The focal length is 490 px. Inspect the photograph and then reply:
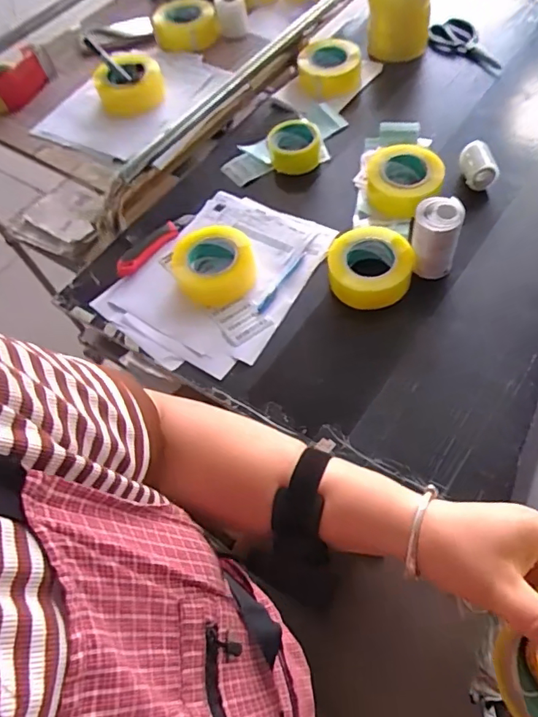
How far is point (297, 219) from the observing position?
3.051 feet

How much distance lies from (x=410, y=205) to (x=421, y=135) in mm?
202

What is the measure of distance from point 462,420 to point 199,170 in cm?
74.1

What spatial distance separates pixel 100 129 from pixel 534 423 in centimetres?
100.6

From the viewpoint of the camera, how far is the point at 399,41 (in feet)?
3.652

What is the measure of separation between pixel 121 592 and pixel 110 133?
1040 mm

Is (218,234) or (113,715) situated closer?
(113,715)

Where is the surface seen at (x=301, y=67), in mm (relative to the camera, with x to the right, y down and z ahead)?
(76, -616, 1124)

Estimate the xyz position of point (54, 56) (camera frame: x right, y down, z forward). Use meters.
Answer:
(-0.512, -0.722, 1.341)

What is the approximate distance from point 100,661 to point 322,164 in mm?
939

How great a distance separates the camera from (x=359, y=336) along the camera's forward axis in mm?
772

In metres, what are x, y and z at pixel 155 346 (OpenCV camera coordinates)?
(-0.177, -0.015, 0.808)

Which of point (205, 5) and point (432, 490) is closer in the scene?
point (432, 490)

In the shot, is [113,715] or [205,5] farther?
[205,5]

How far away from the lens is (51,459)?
0.822 feet

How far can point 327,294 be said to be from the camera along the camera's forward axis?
31.54 inches

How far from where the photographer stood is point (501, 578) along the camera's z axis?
0.884 ft

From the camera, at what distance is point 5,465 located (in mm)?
235

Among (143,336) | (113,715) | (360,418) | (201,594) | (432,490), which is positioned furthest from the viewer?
(143,336)

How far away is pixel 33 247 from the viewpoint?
1.415m

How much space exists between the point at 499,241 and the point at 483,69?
0.470m

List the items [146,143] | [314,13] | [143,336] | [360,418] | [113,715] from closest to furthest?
[113,715] → [360,418] → [143,336] → [146,143] → [314,13]

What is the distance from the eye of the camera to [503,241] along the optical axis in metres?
0.815
